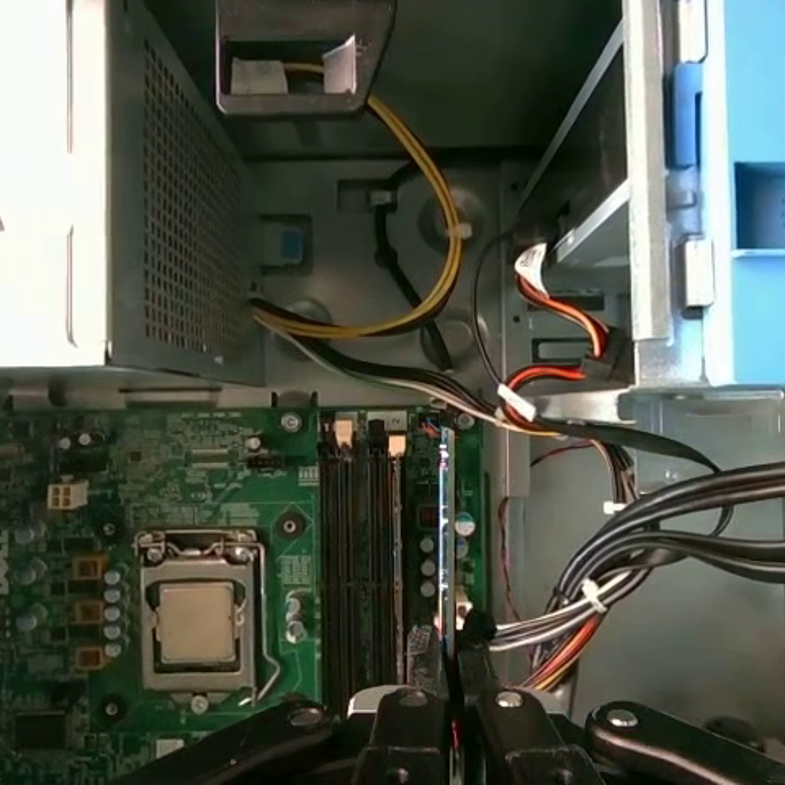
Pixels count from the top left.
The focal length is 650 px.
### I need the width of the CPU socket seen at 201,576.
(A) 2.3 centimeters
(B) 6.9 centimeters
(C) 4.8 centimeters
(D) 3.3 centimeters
(C)

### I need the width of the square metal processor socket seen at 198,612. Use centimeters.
3.1 centimeters

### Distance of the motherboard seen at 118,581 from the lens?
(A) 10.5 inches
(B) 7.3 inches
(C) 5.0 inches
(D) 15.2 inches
(A)

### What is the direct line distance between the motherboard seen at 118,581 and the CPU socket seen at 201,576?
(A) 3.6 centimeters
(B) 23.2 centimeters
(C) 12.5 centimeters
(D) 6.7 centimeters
(A)

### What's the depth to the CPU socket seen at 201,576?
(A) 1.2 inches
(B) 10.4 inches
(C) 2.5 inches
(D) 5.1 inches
(B)

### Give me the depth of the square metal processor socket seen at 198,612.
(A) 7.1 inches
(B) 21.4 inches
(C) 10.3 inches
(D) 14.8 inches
(C)

